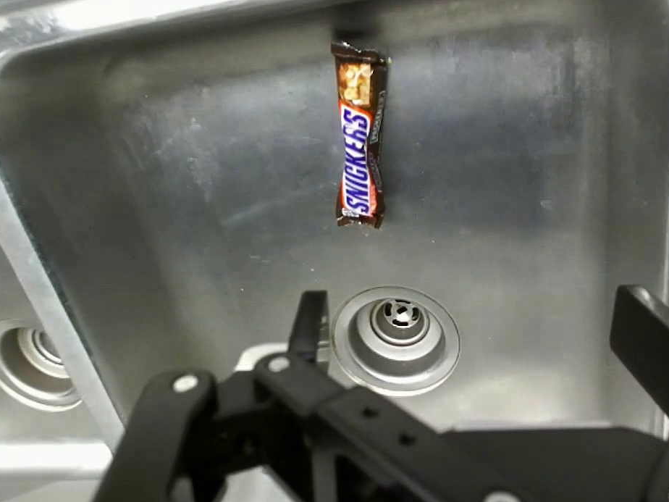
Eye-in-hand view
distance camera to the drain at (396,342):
18.2 inches
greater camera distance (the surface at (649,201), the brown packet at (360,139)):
the brown packet at (360,139)
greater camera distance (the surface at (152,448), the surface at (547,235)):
the surface at (547,235)
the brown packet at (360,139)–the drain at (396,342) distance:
7.5 inches
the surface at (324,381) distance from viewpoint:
4.3 inches
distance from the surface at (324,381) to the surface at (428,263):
12.2 inches
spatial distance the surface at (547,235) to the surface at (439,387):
6.8 inches
